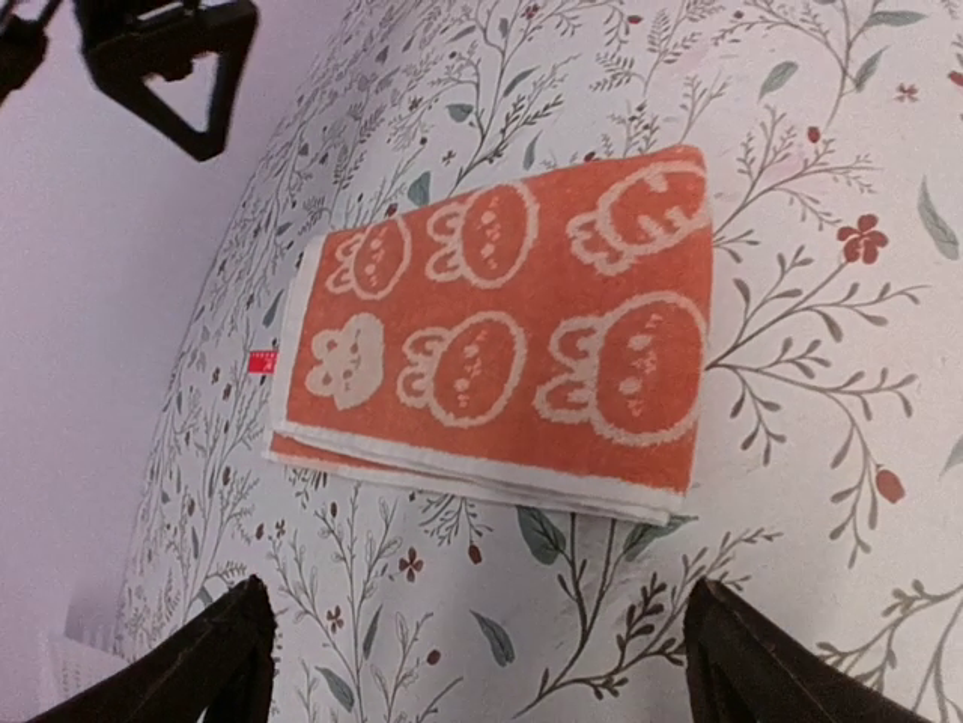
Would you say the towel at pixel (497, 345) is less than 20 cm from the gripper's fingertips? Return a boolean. true
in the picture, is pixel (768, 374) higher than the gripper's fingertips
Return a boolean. true
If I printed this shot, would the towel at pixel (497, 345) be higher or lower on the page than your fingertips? higher
